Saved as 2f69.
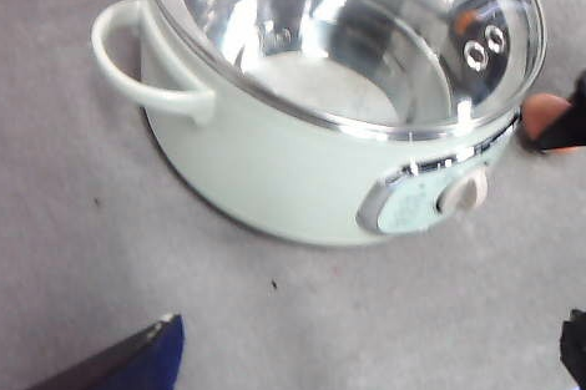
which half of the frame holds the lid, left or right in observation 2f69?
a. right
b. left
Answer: a
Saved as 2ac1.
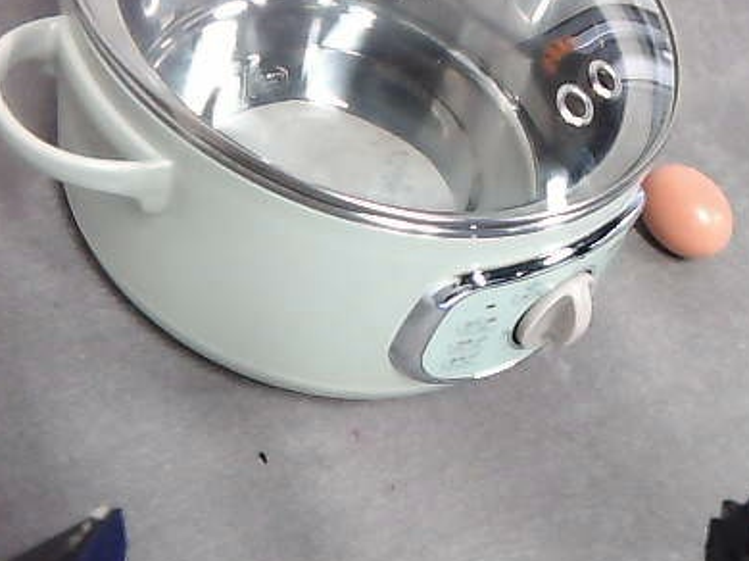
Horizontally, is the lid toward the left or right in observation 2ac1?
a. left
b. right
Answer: b
